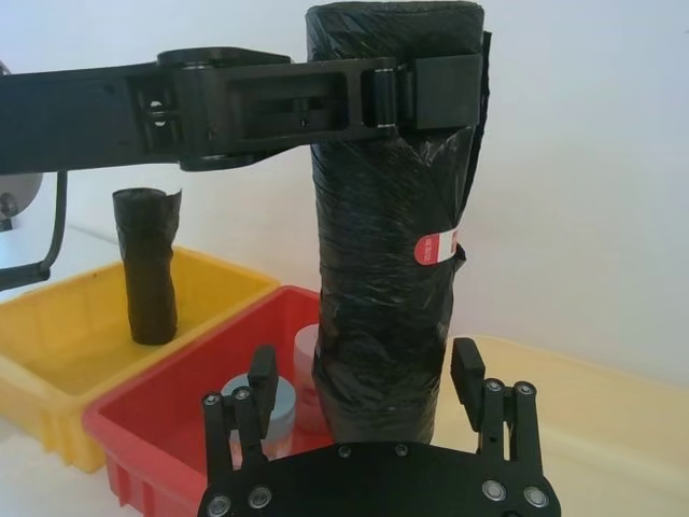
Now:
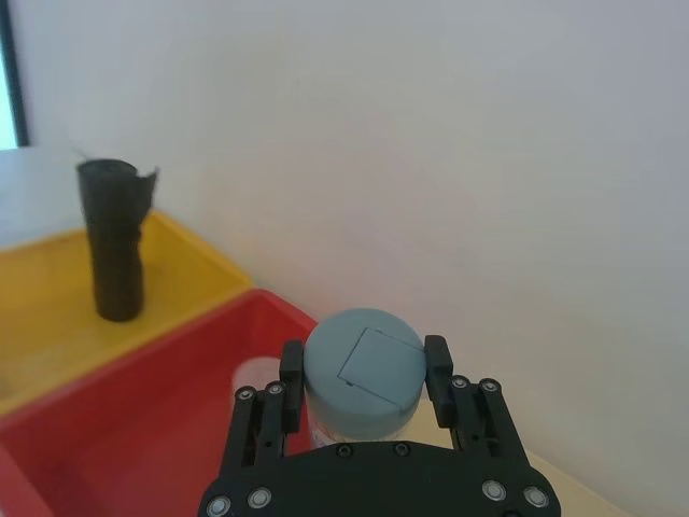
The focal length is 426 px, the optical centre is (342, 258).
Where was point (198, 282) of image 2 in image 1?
[218, 301]
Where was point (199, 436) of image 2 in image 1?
hidden
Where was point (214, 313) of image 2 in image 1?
[250, 309]
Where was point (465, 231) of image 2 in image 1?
hidden
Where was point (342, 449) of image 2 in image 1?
on the gripper
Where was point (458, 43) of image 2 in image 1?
hidden
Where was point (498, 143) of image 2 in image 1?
hidden
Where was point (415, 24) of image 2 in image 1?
hidden
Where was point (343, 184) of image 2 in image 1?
hidden
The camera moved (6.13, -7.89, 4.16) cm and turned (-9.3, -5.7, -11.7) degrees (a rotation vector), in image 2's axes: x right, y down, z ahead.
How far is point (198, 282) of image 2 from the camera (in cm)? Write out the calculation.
In image 1: (218, 301)
Lens distortion: small
Without the rotation = (218, 301) rotated by (9.3, 5.7, 11.7) degrees = (264, 211)
Disparity in y = 211 - 282 = -71 px
Pixels from centre = 211 - 258 = -47 px
Depth = (focal length * move down - pixels from centre * move ahead) / disparity = (426 * (-7.89) - (-47) * 4.16) / (-71) = (-3361.14 - (-195.52)) / (-71) = -3165.62 / (-71) = 44.6 cm
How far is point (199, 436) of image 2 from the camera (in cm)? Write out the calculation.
In image 1: hidden, so can't triangulate
Depth: about 32.5 cm
